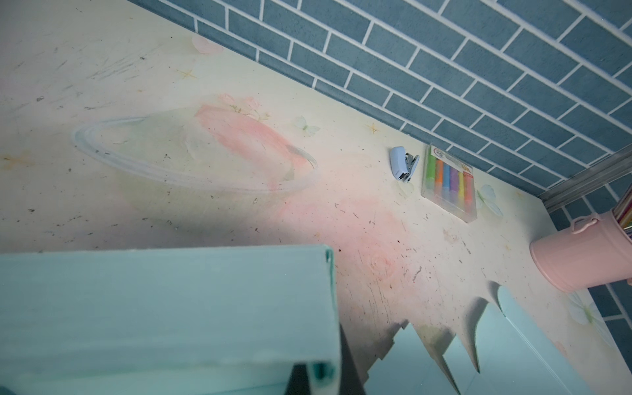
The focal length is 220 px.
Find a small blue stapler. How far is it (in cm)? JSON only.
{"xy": [402, 161], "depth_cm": 38.3}
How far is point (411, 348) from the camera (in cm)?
23.5
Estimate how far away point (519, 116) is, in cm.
45.2
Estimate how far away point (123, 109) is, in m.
0.279
